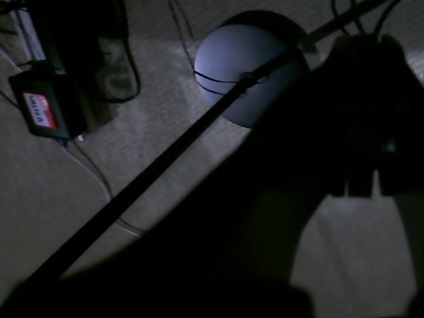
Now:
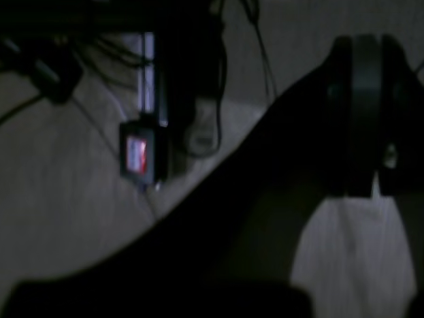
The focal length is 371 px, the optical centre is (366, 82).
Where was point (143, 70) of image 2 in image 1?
[17, 14]
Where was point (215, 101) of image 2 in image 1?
[121, 40]
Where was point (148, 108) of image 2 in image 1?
[39, 56]
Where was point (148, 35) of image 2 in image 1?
out of view
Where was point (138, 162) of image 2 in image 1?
[45, 117]
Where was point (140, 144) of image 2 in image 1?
[40, 98]
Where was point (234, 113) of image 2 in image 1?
[146, 50]
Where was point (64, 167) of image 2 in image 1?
out of view
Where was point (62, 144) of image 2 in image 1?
out of view
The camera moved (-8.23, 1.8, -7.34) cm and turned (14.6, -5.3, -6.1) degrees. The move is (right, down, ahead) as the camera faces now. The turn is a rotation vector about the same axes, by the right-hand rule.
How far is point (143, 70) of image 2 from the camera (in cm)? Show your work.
Same point in image 1: (17, 14)
Lens distortion: too large to triangulate
Depth by eye: about 87.7 cm
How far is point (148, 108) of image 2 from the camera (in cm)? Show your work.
Same point in image 1: (39, 56)
Lens distortion: too large to triangulate
Depth by eye: about 89.8 cm
